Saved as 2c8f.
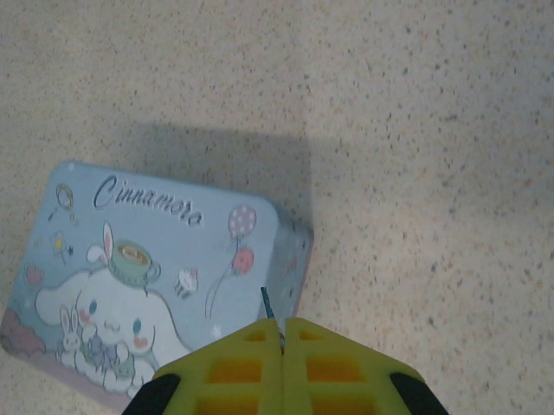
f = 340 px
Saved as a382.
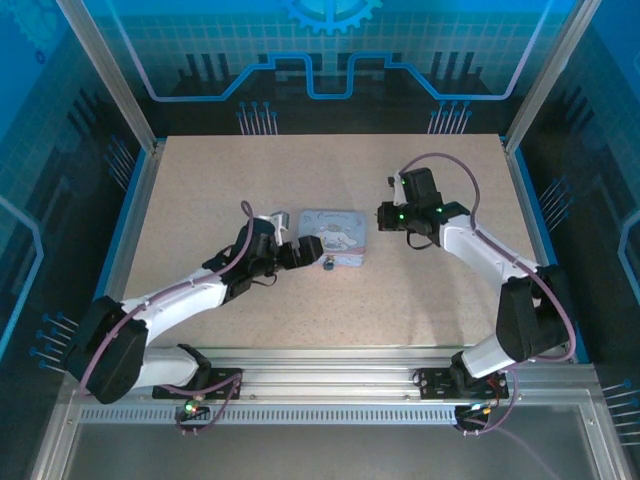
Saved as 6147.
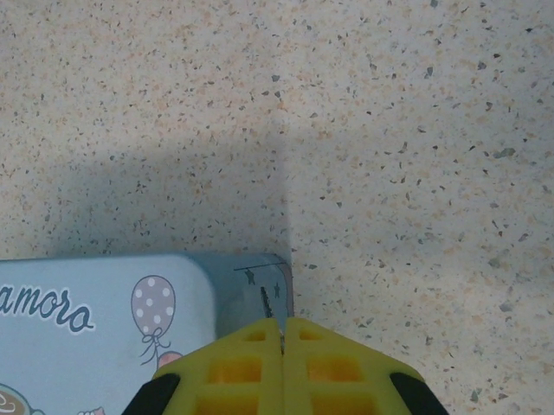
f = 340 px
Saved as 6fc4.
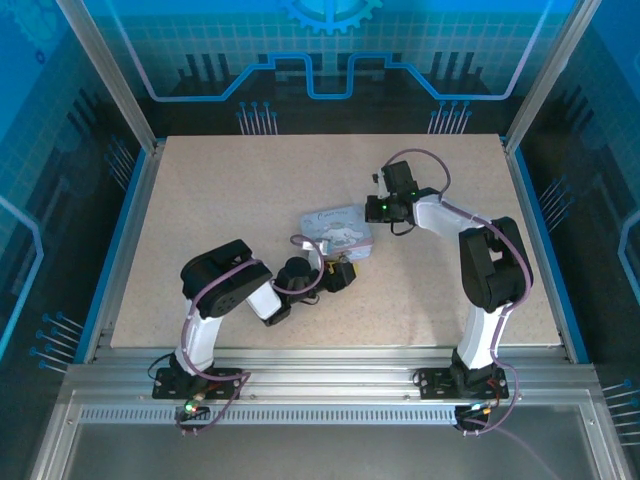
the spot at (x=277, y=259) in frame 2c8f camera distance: 7in.
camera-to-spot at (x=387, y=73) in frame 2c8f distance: 9in.
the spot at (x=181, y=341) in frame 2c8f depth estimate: 7in.
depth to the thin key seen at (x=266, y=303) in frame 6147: 5in.
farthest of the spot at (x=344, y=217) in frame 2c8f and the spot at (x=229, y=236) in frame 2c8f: The spot at (x=344, y=217) in frame 2c8f.
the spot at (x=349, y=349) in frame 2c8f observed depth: 3in.
